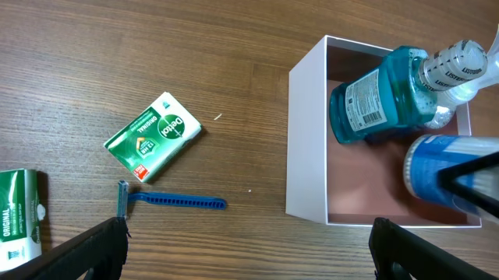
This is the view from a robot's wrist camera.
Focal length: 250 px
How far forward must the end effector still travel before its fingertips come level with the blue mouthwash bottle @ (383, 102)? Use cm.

17.3 cm

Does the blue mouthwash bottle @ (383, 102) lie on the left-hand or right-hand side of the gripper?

right

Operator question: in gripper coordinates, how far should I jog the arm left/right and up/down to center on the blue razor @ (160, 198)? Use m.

0.097 m to the left; 0.106 m down

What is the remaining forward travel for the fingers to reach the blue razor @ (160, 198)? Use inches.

5.9 in

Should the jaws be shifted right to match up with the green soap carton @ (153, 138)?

no

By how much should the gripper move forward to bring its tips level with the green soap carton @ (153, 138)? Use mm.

166 mm

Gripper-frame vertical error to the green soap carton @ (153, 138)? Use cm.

4.2 cm down

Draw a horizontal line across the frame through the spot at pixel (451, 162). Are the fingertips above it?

no

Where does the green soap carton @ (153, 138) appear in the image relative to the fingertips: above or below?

above

